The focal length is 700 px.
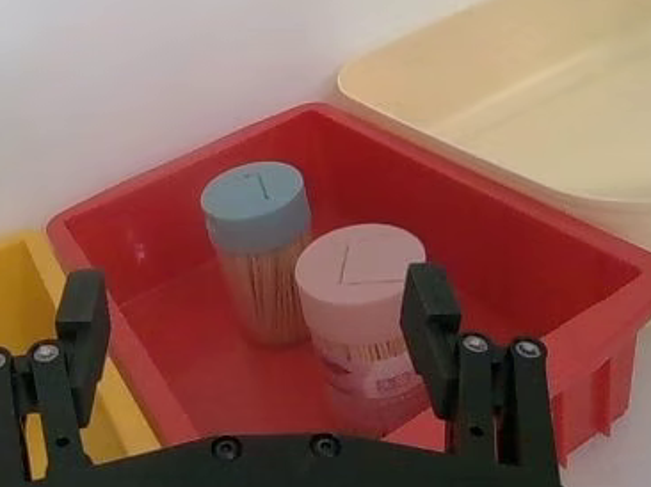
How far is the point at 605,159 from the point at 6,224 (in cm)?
37.1

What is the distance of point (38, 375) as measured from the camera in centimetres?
14.1

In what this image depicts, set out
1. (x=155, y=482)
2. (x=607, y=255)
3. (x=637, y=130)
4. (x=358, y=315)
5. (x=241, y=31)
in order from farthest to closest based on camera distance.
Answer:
(x=637, y=130), (x=241, y=31), (x=607, y=255), (x=358, y=315), (x=155, y=482)

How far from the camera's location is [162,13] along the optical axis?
1.267 ft

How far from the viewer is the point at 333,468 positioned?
11.6 centimetres

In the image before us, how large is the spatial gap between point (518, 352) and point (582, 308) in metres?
0.160

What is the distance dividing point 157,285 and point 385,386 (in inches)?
7.73

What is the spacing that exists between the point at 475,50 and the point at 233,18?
195 mm

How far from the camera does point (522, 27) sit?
1.751 ft

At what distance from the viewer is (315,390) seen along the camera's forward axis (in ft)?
1.098

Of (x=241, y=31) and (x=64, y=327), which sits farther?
(x=241, y=31)

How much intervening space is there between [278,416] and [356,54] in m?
0.256

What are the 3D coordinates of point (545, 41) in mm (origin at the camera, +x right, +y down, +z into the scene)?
(167, -155, 549)

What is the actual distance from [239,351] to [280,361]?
25mm

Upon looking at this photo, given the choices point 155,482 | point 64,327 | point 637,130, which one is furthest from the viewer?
point 637,130

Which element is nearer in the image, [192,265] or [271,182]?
[271,182]

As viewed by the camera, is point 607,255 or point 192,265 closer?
point 607,255

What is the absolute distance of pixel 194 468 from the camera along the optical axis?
0.114m

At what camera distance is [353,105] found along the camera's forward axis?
42.6 centimetres

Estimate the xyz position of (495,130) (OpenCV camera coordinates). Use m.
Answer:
(0.121, -0.082, 0.516)

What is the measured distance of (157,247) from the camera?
16.15 inches

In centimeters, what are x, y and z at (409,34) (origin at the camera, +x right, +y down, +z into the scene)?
(5.8, -14.5, 48.6)

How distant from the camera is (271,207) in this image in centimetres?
31.9
